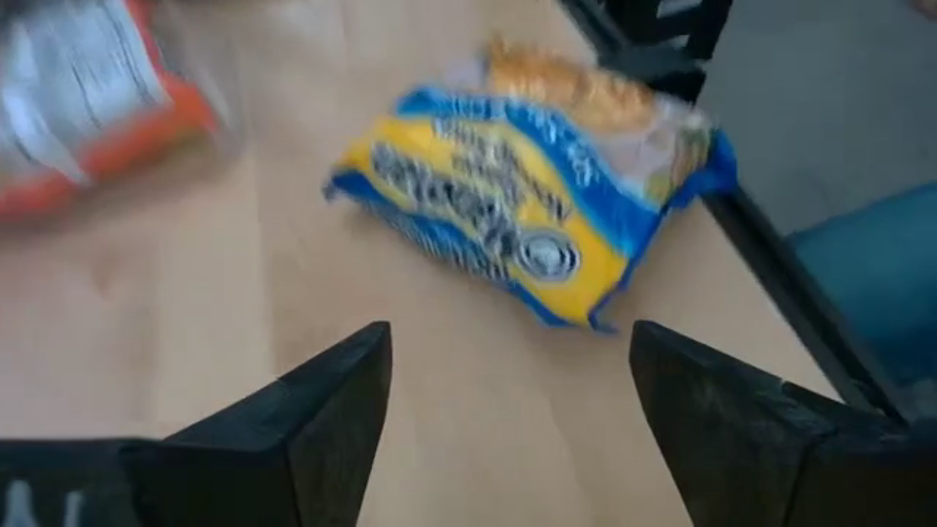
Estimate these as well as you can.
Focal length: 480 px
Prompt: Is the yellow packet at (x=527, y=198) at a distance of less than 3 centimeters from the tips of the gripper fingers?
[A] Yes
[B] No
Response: [B]

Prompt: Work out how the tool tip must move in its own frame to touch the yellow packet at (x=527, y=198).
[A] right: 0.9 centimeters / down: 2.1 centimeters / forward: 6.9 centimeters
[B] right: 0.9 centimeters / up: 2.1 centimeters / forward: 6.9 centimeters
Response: [B]

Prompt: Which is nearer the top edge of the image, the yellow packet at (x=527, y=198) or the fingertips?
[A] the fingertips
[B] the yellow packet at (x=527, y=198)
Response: [B]

